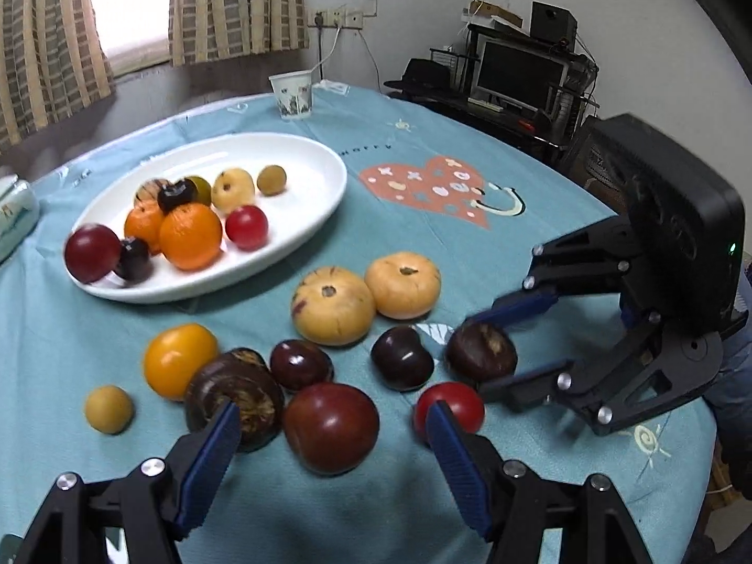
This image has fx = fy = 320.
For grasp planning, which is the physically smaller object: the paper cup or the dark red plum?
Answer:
the dark red plum
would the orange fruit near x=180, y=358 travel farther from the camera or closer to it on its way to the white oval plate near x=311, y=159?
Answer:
farther
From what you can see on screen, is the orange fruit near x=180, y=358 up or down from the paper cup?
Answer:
down
